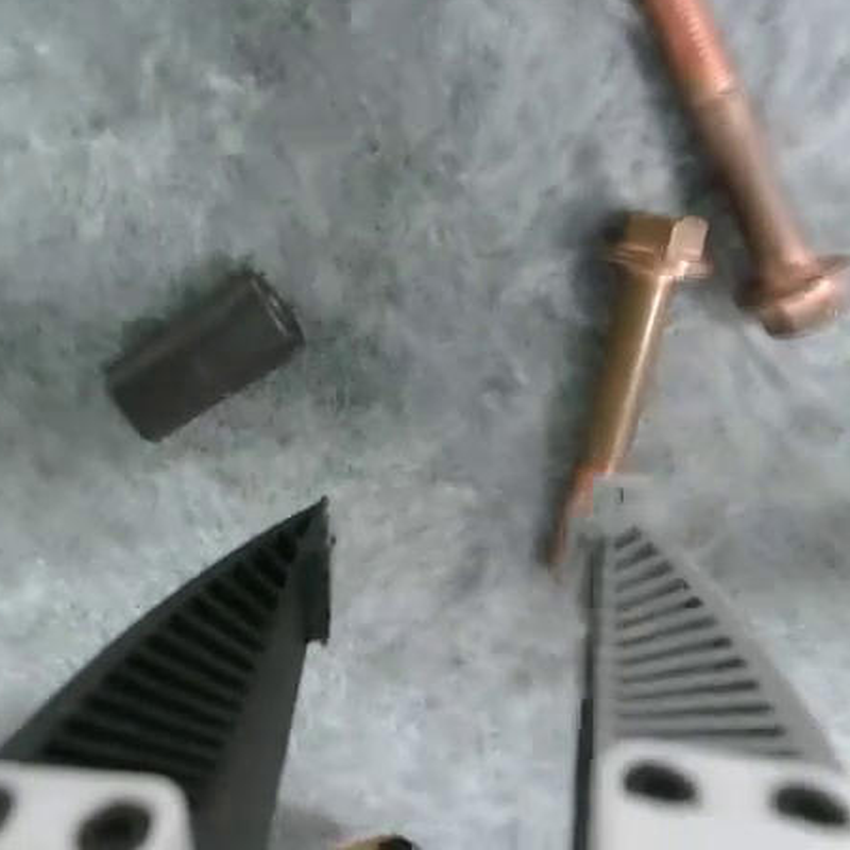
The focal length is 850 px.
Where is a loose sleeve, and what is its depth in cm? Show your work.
Location: (203, 354)
Edges: (120, 408), (282, 300)
Apparent size = sqrt((282 - 120)**2 + (408 - 300)**2) = 195 px
Real size ~ 3.6 cm
Depth = focal length * real size / apparent size = 850 * 3.6 / 195 = 15.7 cm
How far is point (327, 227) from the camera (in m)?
0.164
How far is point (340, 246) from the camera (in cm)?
16.5
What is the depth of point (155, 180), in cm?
16.2
